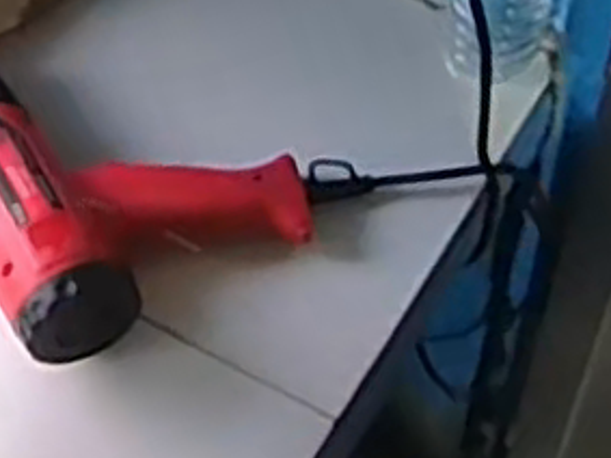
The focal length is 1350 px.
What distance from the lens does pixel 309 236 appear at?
78.0cm

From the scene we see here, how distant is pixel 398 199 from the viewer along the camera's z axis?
0.80 meters

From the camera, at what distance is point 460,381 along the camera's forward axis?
3.994ft

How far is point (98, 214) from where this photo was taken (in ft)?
2.42

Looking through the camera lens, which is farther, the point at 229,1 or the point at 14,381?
the point at 229,1

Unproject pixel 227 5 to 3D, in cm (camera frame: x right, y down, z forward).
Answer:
(-5.0, -14.5, 88.5)

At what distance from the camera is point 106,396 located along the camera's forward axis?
73.8 centimetres

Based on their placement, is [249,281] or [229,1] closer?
[249,281]

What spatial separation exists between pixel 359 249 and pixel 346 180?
1.67 inches

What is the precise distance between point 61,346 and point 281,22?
0.28 m

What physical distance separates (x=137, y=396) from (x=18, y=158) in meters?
0.14

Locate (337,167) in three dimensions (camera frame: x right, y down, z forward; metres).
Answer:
(0.019, -0.036, 0.797)

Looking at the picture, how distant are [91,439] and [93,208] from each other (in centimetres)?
12.6

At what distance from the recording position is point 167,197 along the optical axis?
0.75 metres

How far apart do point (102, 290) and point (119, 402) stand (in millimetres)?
66

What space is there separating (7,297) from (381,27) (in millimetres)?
302

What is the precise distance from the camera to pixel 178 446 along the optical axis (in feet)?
2.41

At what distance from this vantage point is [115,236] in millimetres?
744

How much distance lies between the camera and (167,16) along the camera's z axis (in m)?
0.88

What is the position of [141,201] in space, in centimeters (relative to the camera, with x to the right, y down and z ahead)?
(-9.1, -1.5, 74.7)
